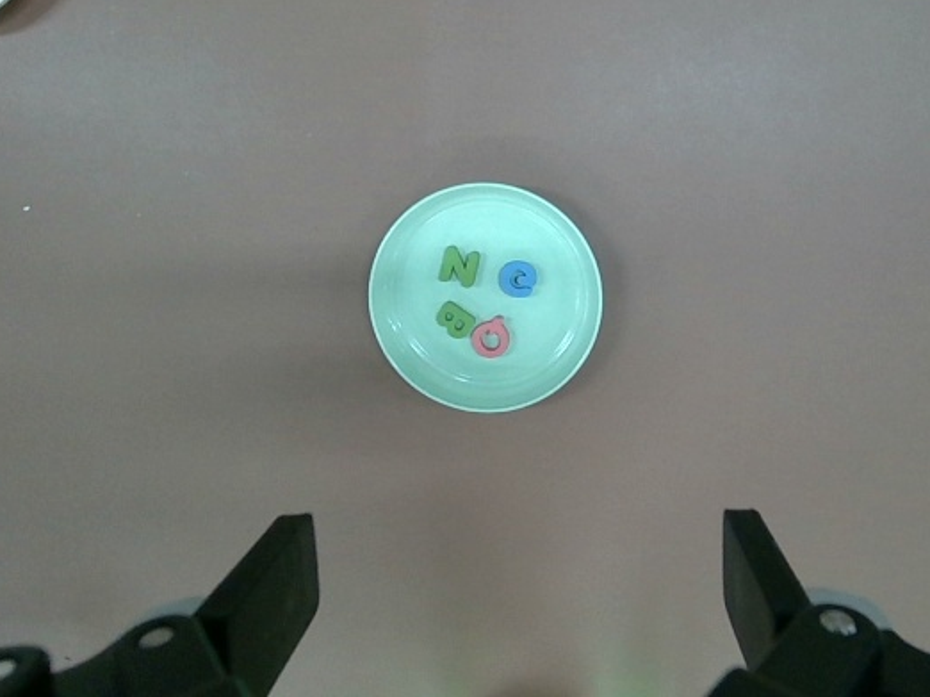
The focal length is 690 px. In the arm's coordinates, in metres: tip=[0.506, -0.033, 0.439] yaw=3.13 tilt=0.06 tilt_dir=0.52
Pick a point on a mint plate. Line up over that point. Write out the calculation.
Mint plate: at (508, 375)
Where the gripper would land: (573, 267)
Error right in the picture ≈ -0.058 m
Error up in the picture ≈ -0.096 m
Picture right, in the arm's axes = (cos(yaw), sin(yaw)) = (cos(3.13), sin(3.13)) = (-1.000, 0.012)
Picture up, in the arm's axes = (-sin(yaw), cos(yaw)) = (-0.012, -1.000)
Move = error right × picture right + error up × picture up = -0.058 × (-1.000, 0.012) + (-0.096) × (-0.012, -1.000) = (0.059, 0.095) m
New position = tip + move = (0.506, -0.033) + (0.059, 0.095) = (0.565, 0.062) m
Distance to move = √(0.059² + 0.095²) = 0.112 m
Lined up before the move (within 0.02 m)? 0.112 ≥ 0.02, so no
